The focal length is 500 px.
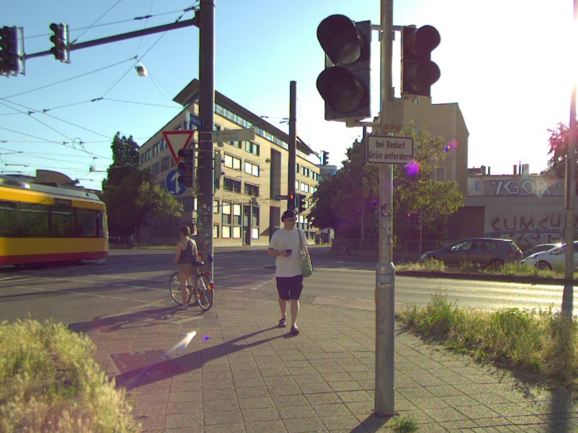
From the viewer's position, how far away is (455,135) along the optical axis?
6916cm

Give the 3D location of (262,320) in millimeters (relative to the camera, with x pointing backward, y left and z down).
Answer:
(-8107, 412, 1609)

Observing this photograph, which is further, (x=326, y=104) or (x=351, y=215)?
(x=351, y=215)

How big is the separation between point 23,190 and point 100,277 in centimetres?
718

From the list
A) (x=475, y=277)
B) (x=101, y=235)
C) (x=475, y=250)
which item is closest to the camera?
(x=475, y=277)

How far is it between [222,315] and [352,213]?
1400 inches

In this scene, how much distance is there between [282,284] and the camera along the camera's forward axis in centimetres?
789

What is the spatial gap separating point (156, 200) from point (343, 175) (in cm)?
2851

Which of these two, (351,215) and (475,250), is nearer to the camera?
(475,250)

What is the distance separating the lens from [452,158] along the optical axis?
68.7m

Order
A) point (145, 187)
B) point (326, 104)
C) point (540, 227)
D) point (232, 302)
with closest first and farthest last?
1. point (326, 104)
2. point (232, 302)
3. point (540, 227)
4. point (145, 187)

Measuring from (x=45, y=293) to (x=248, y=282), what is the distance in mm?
5013

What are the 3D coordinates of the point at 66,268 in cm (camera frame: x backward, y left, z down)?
(-1843, 787, 180)

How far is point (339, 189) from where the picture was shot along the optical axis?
43.7 metres

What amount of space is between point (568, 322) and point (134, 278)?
1156 cm

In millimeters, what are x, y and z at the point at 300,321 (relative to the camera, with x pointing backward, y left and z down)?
(-8128, -208, 1634)

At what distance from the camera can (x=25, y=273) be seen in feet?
53.4

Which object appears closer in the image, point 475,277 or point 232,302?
point 232,302

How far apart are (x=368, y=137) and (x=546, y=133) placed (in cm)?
7827

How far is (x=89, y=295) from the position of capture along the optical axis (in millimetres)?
11207

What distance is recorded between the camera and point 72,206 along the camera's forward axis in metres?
26.6

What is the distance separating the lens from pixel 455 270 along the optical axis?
16.8 meters

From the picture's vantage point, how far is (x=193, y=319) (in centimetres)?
836
